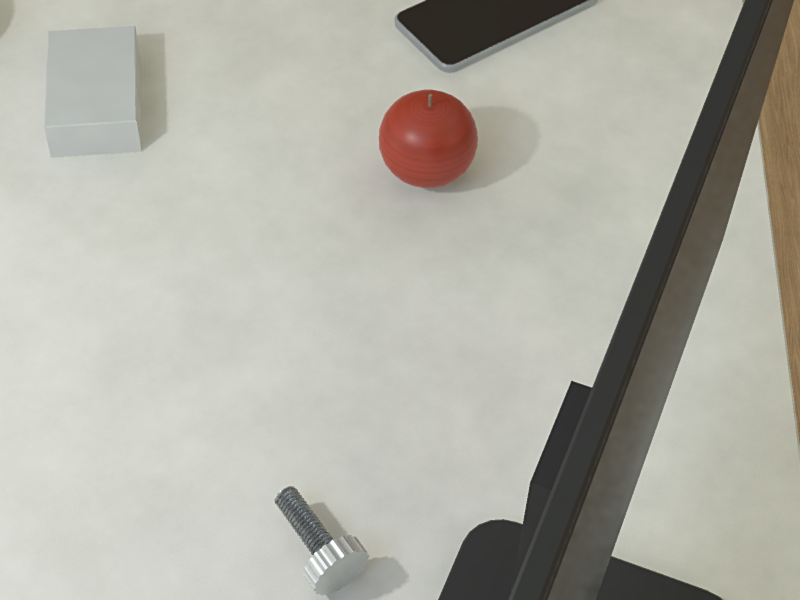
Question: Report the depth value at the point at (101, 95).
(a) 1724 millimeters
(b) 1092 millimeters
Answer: b

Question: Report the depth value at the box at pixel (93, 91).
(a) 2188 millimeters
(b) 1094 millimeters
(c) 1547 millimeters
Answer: b

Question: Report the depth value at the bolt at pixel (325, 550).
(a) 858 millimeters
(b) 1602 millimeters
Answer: a

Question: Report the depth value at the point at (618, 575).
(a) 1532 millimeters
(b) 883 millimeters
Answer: b

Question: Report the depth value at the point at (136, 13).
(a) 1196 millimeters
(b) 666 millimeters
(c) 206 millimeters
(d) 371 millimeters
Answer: a

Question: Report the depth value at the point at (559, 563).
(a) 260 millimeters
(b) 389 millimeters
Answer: b

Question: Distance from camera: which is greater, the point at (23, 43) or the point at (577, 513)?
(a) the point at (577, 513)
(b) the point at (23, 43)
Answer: b

